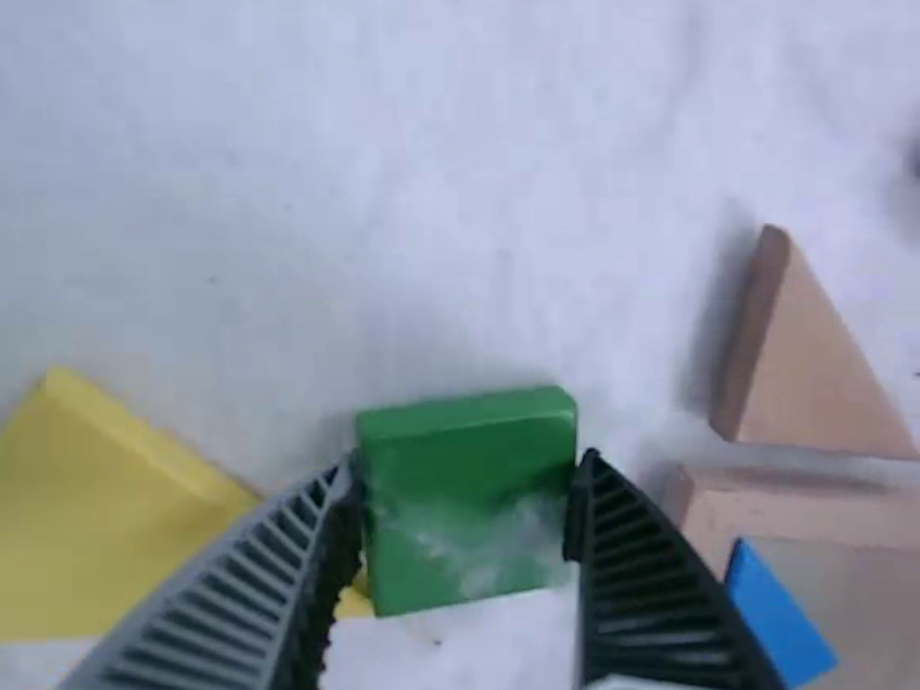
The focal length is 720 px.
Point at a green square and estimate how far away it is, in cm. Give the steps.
Pixel: (464, 480)
Edge pixels: (459, 396), (482, 599)
Span in pixels = sqrt((482 - 459)**2 + (599 - 396)**2) = 204 px
Actual span ~ 3.5 cm
Depth = focal length * actual span / span in pixels = 720 * 3.5 / 204 = 12.4 cm
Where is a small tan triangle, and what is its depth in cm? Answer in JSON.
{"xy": [798, 361], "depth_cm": 11.2}
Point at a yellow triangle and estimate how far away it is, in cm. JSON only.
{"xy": [55, 522], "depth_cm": 12.1}
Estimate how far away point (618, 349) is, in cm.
11.9
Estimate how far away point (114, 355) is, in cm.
12.0
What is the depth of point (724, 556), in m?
0.129
